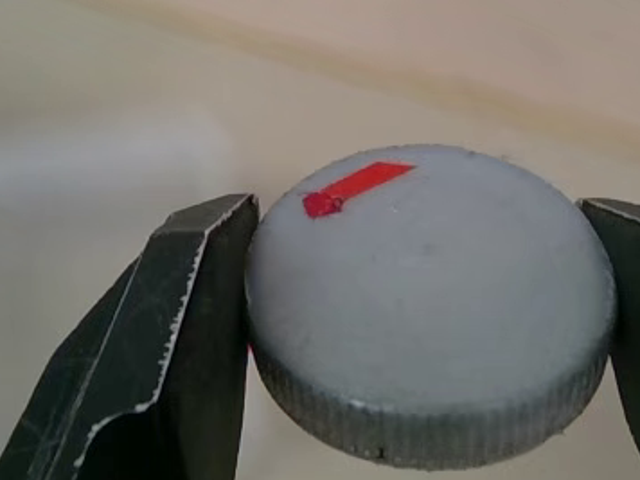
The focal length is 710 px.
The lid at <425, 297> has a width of 44 millimetres.
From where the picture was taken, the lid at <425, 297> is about 84 millimetres away.
